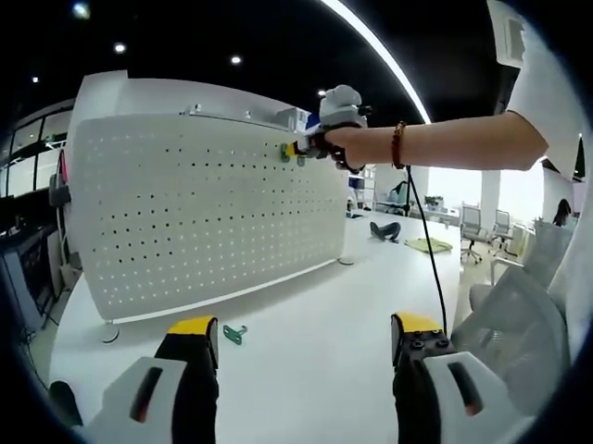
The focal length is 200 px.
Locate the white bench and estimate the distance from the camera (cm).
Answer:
(315, 314), 36.4 cm

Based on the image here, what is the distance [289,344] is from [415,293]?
1.159 feet

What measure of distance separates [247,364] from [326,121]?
407mm

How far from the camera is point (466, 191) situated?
3744mm

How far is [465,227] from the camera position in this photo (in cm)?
264.8

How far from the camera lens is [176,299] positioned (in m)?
0.312

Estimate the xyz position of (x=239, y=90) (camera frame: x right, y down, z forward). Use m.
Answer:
(-0.996, -2.201, 2.492)

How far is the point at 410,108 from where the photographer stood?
128.85 inches

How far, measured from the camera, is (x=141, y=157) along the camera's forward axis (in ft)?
0.743

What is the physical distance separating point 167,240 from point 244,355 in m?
0.233

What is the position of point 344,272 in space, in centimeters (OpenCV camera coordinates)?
(12.8, 13.8, 56.6)

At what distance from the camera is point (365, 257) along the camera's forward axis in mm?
692

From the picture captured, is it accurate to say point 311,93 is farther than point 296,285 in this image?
Yes

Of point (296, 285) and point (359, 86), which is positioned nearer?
point (296, 285)

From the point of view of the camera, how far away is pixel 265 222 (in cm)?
43.1

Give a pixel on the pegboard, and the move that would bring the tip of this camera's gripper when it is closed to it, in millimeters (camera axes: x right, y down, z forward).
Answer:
[204,213], offset (-176, -75, 206)

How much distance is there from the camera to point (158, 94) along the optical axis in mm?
1661

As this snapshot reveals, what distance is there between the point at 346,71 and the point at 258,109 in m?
1.629

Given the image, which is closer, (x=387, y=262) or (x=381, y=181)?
(x=387, y=262)
